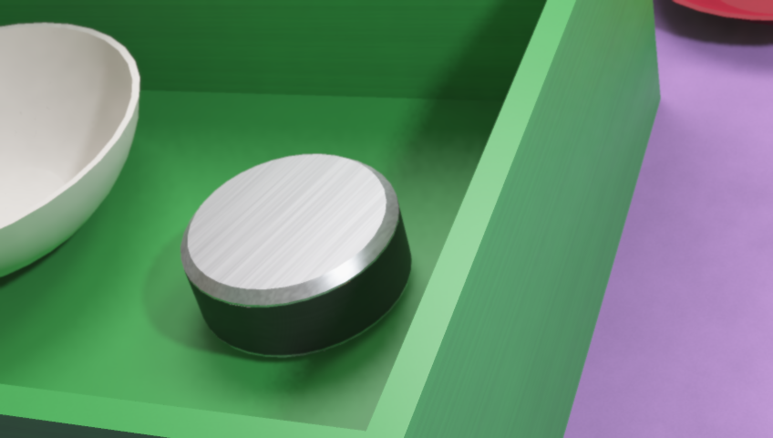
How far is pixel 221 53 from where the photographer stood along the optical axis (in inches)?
24.70

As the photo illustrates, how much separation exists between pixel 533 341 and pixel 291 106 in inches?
10.03

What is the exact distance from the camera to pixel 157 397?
49.5 cm

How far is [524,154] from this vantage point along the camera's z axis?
38.0cm

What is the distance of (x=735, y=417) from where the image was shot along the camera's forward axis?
1.437ft

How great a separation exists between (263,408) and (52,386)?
0.089 meters

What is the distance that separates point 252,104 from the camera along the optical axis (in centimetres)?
63.1

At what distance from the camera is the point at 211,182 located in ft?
1.936

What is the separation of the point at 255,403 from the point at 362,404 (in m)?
0.040

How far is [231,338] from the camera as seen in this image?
0.496 meters

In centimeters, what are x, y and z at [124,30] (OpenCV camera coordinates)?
(-12.5, -9.0, 63.7)

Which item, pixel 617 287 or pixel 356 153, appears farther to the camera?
pixel 356 153

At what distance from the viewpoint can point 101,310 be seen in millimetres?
539

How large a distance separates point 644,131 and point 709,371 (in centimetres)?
12.7

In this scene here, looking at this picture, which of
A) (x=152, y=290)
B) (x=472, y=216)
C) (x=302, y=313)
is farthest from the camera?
(x=152, y=290)

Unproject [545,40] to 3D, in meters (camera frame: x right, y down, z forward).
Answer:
(0.049, -0.055, 0.411)

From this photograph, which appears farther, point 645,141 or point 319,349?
point 645,141

